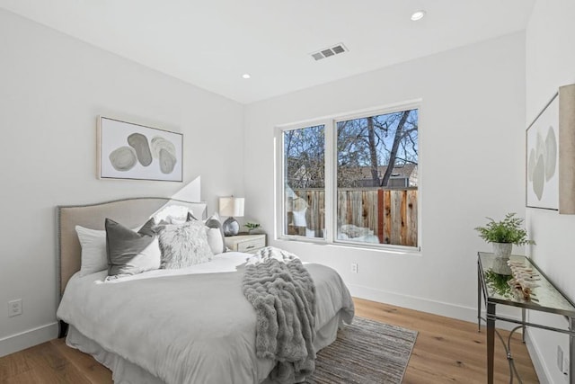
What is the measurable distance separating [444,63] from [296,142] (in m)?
2.02

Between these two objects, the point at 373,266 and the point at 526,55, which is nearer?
the point at 526,55

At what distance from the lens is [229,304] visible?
1769mm

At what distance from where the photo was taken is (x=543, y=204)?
188cm

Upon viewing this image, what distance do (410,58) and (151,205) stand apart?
320 cm

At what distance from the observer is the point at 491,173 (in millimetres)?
2750

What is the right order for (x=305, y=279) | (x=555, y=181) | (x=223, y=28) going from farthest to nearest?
(x=223, y=28) → (x=305, y=279) → (x=555, y=181)

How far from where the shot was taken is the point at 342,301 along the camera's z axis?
2.53 m

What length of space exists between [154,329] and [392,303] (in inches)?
101

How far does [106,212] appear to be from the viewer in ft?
9.24

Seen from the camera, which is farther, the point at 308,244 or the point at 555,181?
the point at 308,244

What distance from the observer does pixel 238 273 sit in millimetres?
2396

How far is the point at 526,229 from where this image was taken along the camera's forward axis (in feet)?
8.46

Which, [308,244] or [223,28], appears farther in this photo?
[308,244]

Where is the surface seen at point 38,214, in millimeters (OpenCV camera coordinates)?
(-2095, 189, 2465)

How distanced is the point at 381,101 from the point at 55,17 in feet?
10.4

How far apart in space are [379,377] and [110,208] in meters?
2.73

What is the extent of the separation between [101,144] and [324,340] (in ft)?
8.91

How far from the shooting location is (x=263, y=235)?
167 inches

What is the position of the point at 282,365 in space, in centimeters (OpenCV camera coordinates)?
(-3, 105, 178)

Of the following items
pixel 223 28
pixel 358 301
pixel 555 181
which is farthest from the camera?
pixel 358 301

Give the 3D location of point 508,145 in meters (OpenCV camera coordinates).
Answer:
(2.02, -0.43, 2.68)

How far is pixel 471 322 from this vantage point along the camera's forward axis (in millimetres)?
2828
